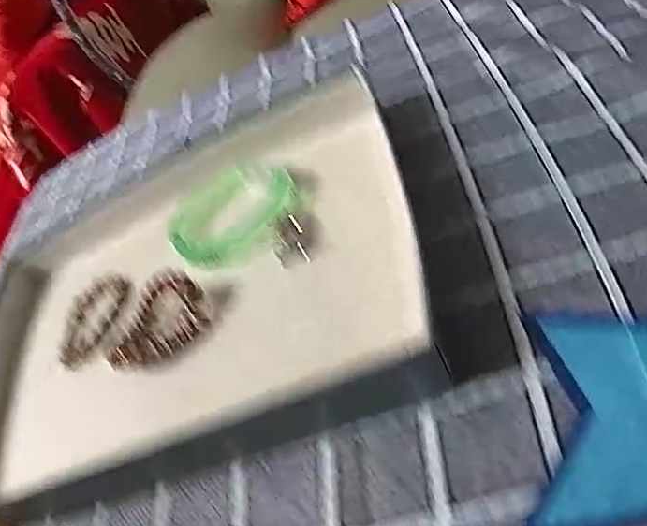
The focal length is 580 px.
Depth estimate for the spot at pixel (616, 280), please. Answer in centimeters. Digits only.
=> 19.6
